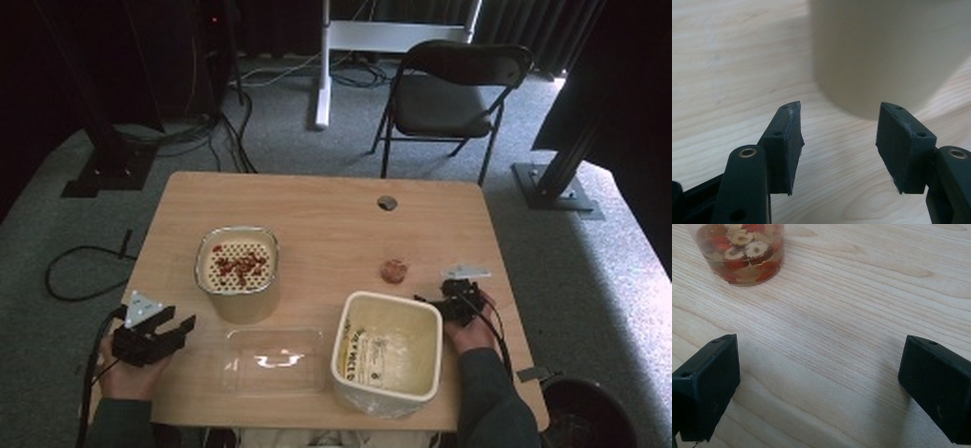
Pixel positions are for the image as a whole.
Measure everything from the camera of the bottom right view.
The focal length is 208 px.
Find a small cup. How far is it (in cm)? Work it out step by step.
Position in the image: (741, 249)
Edge pixels: (702, 255), (783, 255)
Span in pixels = 783 − 702 = 81 px
Physical span ≈ 4.5 cm
Depth = focal length × physical span ÷ span in pixels = 208 × 4.5 ÷ 81 = 11.6 cm
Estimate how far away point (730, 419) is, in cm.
9.3
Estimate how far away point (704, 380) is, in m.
0.06
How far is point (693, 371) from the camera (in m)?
0.06
